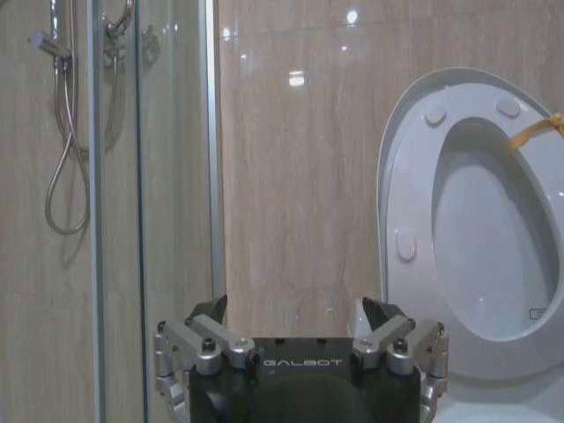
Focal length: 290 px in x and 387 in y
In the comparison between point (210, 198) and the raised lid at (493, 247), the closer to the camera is the raised lid at (493, 247).
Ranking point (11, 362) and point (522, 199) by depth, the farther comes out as point (11, 362).
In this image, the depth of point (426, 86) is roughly 24in.
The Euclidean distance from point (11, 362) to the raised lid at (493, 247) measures 54in.
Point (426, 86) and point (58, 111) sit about 42in from each other.
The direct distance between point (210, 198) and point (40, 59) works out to 28in.
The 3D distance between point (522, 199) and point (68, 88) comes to 49in.
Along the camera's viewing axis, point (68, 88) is 36in out.
